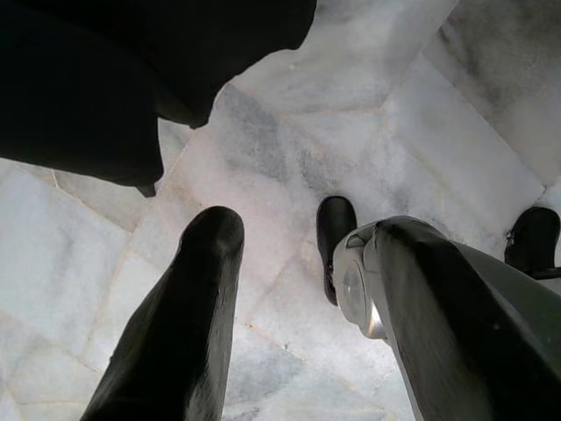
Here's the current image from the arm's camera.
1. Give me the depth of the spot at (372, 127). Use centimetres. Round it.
~62 cm.
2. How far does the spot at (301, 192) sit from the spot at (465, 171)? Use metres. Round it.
~0.28 m.
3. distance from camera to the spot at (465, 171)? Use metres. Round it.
~0.61 m.
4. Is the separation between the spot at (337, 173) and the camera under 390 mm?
No.
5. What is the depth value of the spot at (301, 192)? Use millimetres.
~635 mm.
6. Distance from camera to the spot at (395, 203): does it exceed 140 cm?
No.
